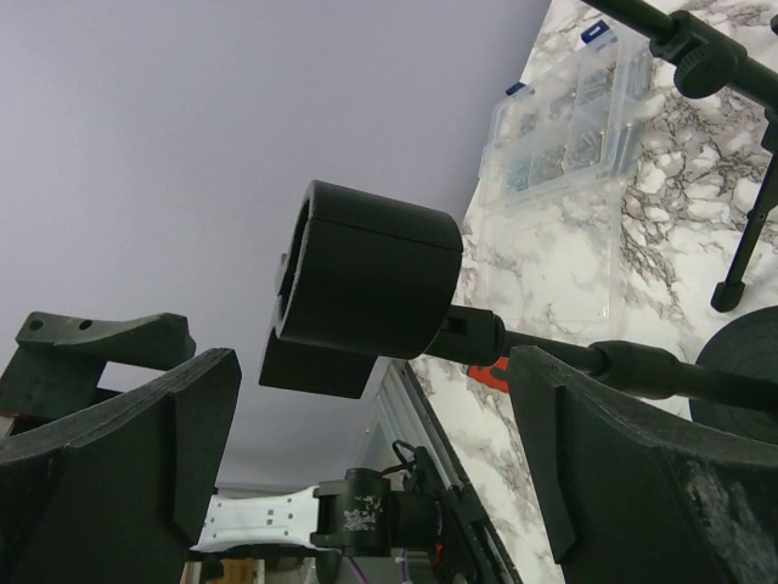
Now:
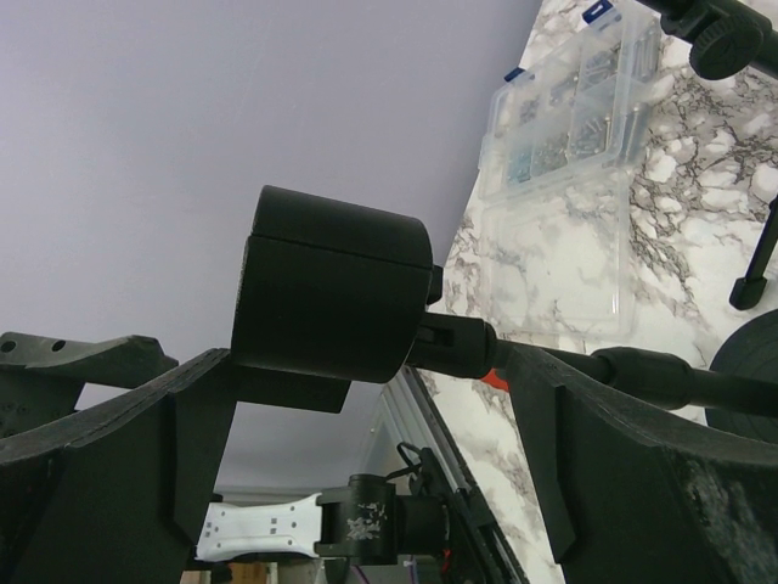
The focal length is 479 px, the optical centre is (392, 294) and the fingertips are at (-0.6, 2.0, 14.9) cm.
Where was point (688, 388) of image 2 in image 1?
[675, 380]
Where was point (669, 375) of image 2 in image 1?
[658, 366]
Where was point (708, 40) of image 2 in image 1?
[689, 64]
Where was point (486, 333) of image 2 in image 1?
[496, 324]
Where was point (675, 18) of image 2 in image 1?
[662, 43]
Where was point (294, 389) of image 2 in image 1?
[318, 375]
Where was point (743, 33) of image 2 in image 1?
[720, 58]
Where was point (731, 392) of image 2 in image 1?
[714, 385]
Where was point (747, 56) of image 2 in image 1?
[723, 79]
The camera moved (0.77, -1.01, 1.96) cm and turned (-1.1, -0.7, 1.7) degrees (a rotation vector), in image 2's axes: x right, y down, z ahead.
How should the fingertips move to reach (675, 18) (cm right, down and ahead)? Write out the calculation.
Match in image 1: (662, 43)
Lens distortion: small, but the point shifts too little to triangulate reliably
Depth ≈ 18.1 cm
Right of the camera ≈ 10.9 cm
Down from the camera ≈ -10.6 cm
Offset = (right, down, depth) − fingertips = (10.9, -10.6, 18.1) − (-0.6, 2.0, 14.9) = (11.5, -12.6, 3.2) cm
Is that point where the fingertips would close? no
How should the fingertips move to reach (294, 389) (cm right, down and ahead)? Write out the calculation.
Match in image 1: (318, 375)
Lens distortion: small
With the camera's turn undone = (318, 375) rotated by (1.1, 0.7, -1.7) degrees = (326, 367)
Disparity in x = 326 − 294 = 32 px
Pixels from centre = 326 − 392 = -66 px
Depth = (focal length × move right − pixels from centre × move ahead) ÷ disparity = (479 × 0.77 − (-66) × 1.96) ÷ 32 = (368.83 − (-129.36)) ÷ 32 = 498.19 ÷ 32 = 15.6 cm
Right of the camera = (x − centre x) × depth ÷ focal length = (294 − 392) × 15.6 ÷ 479 = -3.2 cm
Down from the camera = (y − centre y) × depth ÷ focal length = (389 − 294) × 15.6 ÷ 479 = 3.1 cm
Offset = (right, down, depth) − fingertips = (-3.2, 3.1, 15.6) − (-0.6, 2.0, 14.9) = (-2.6, 1.1, 0.7) cm
Is that point where the fingertips would close? maybe
